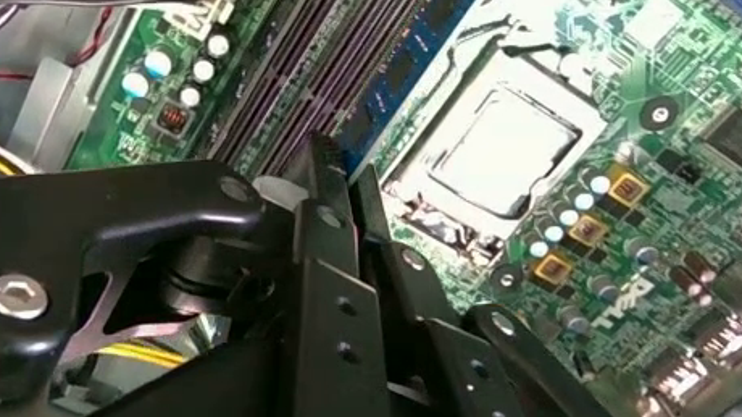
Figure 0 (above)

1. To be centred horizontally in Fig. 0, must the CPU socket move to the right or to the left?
left
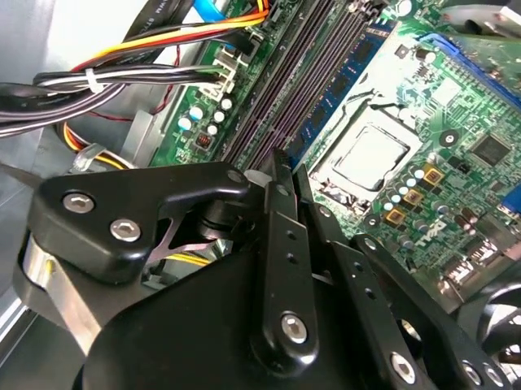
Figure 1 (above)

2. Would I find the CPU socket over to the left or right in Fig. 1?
right
